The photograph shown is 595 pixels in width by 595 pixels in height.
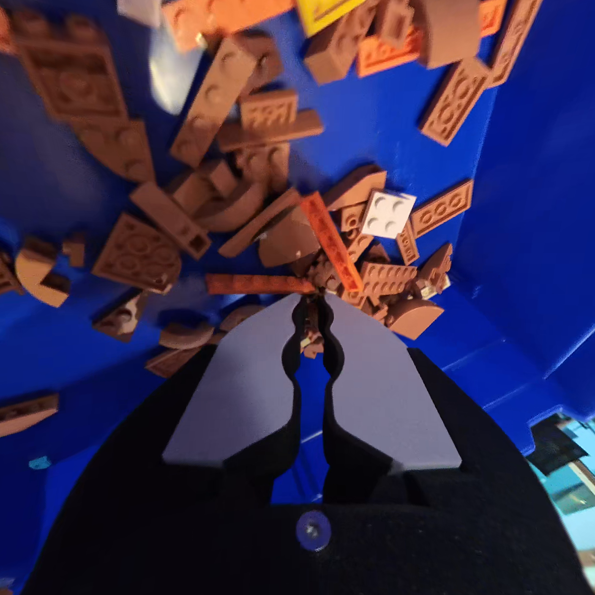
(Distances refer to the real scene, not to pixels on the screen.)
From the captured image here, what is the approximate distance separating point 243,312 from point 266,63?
88 millimetres

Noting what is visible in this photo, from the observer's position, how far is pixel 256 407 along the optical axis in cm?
7.5

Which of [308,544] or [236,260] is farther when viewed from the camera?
[236,260]

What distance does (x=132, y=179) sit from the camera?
0.090 meters

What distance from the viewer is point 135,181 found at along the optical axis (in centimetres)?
9.4

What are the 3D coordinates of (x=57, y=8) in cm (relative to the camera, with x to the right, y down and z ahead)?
(-4.8, -5.8, 6.8)

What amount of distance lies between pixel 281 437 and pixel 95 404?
0.425 feet

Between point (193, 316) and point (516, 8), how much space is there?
153 millimetres

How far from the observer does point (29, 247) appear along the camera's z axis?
9.1 cm

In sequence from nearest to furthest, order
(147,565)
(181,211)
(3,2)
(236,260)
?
(147,565) < (3,2) < (181,211) < (236,260)

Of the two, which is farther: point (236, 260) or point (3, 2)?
point (236, 260)

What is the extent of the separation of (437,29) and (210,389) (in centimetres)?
11.2

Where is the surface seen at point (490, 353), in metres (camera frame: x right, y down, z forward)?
(0.109, 0.032, 0.166)

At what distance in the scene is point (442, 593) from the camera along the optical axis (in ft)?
0.130

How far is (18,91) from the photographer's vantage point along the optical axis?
0.244ft

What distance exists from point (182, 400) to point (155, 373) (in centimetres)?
8.8

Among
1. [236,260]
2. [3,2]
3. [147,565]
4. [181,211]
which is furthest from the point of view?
[236,260]

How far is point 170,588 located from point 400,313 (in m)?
0.145

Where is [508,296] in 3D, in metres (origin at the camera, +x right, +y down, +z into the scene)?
(0.109, 0.000, 0.152)

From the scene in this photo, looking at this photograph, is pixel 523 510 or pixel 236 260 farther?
pixel 236 260

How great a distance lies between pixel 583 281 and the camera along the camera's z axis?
0.116 m

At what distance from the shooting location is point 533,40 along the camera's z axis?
3.96 inches

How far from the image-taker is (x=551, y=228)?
11.9 centimetres
